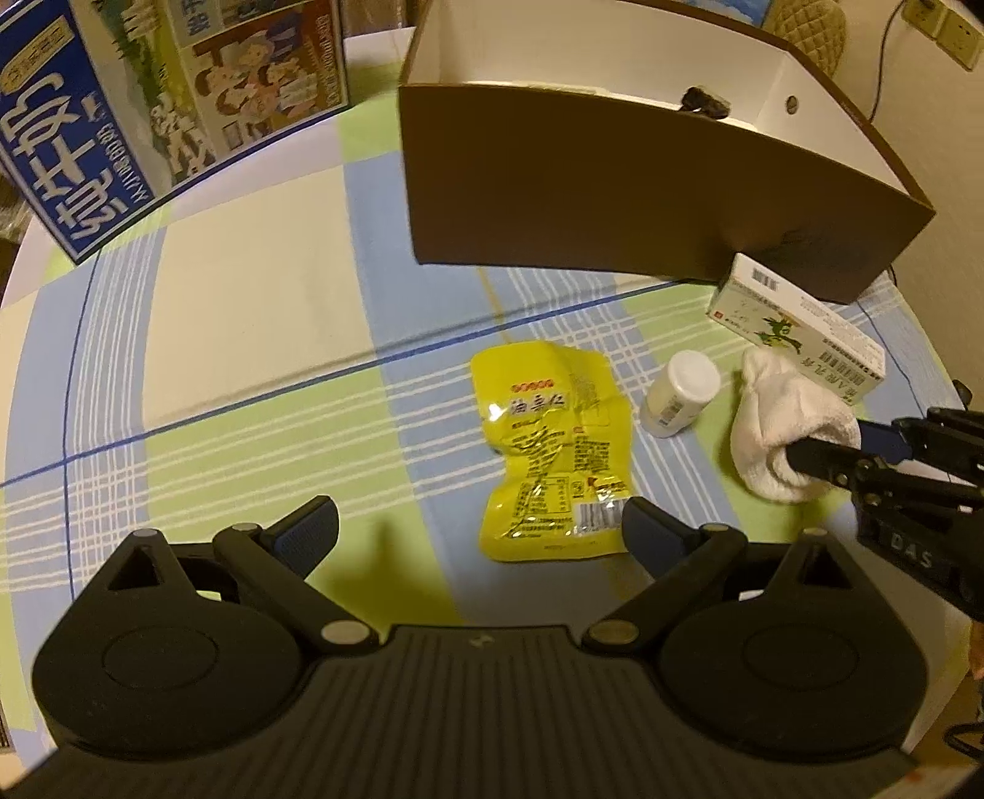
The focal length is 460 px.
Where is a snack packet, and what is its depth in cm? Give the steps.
Pixel: (555, 412)
Edges: (548, 342), (559, 558)
Apparent size = √((559 − 548)² + (558 − 342)²) = 216 px
Physical size ≈ 10.1 cm
Depth = focal length × physical size ÷ apparent size = 460 × 10.1 ÷ 216 = 21.5 cm
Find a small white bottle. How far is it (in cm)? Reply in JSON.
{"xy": [688, 381], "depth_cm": 18.7}
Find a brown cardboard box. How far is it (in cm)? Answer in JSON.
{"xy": [551, 148], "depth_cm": 18.5}
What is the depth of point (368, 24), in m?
1.02
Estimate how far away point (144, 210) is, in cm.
27.4
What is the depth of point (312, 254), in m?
0.26
